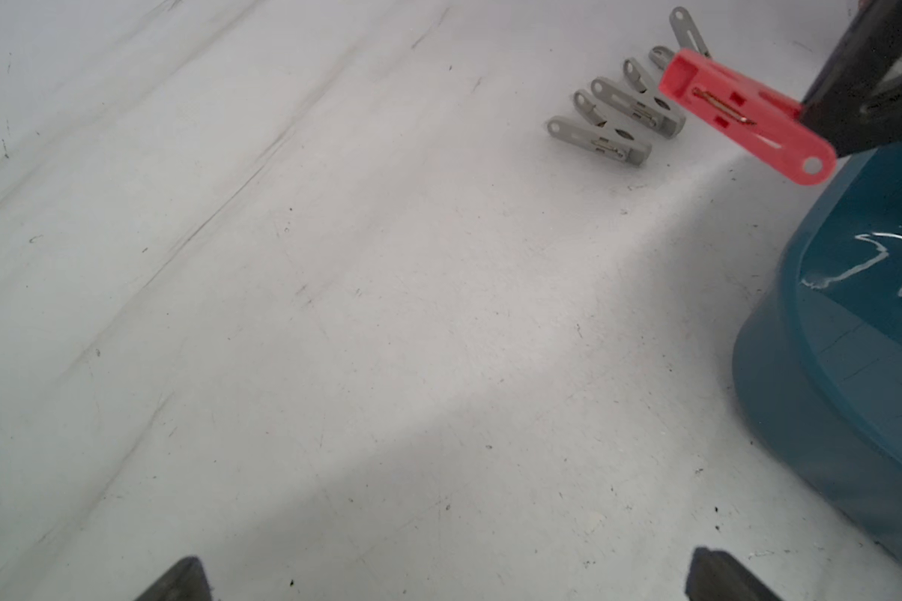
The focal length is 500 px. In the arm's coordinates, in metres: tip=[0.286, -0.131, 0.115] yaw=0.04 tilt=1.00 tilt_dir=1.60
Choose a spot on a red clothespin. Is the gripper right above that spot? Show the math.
Red clothespin: at (753, 112)
Going straight down, the gripper lands at: (436, 586)
Gap right in the picture: about 0.073 m
Gap up in the picture: about 0.087 m
Picture right, in the arm's axes = (cos(yaw), sin(yaw)) = (cos(0.04), sin(0.04)) = (0.999, 0.040)
Picture up, in the arm's axes = (-sin(yaw), cos(yaw)) = (-0.040, 0.999)
Move = gap right * picture right + gap up * picture up = 0.073 * (0.999, 0.040) + 0.087 * (-0.040, 0.999) = (0.069, 0.090) m
Goal = tip + move = (0.286, -0.131) + (0.069, 0.090) = (0.355, -0.041) m
Length of the move = sqrt(0.069^2 + 0.090^2) = 0.113 m
Lined up (within 0.02 m)? 0.113 >= 0.02, so no
